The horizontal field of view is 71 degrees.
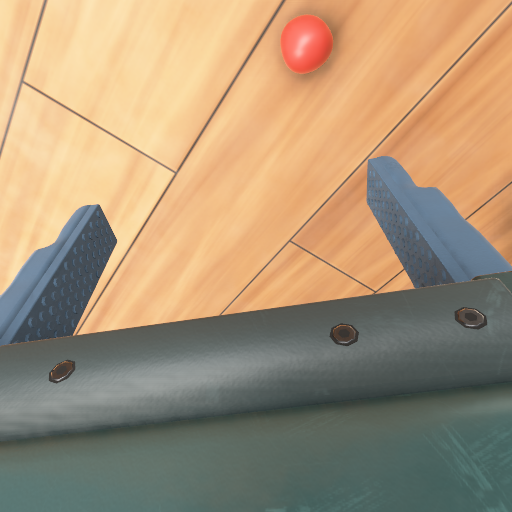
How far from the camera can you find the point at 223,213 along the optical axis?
1.129 ft

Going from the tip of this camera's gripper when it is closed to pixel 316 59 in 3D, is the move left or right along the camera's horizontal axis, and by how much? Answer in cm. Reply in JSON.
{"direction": "right", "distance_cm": 5.0}

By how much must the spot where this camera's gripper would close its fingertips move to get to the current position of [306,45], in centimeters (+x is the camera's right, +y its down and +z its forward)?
(4.2, -11.3, 7.9)

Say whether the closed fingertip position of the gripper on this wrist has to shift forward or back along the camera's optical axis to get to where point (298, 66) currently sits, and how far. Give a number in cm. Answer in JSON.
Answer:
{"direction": "forward", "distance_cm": 9.0}

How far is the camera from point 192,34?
9.97 inches

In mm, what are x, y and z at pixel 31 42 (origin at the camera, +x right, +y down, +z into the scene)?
(-160, -152, 253)

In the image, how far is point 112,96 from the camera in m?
0.277

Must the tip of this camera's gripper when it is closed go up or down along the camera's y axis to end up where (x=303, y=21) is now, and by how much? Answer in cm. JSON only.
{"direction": "up", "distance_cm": 12.9}

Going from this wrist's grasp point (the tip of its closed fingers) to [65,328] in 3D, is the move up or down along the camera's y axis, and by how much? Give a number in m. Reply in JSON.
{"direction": "down", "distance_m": 0.046}

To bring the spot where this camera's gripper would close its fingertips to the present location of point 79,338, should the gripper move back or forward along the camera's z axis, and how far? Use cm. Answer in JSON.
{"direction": "back", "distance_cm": 8.1}

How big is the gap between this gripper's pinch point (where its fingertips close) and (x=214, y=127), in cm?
16.7

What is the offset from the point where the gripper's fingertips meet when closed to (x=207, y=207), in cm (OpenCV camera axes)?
(-3.7, -2.4, 18.9)

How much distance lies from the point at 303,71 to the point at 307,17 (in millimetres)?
31

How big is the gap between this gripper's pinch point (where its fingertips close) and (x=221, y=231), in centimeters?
20.8

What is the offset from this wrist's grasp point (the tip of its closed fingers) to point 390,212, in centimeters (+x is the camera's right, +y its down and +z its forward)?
(5.5, 0.8, -2.9)

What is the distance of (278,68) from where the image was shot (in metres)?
0.268

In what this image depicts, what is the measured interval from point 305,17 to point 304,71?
31mm

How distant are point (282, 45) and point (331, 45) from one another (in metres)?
0.033

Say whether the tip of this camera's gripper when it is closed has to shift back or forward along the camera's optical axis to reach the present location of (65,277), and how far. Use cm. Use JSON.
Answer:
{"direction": "back", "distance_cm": 3.3}

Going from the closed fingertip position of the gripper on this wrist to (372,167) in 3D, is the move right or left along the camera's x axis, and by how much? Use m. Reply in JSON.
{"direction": "right", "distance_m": 0.054}
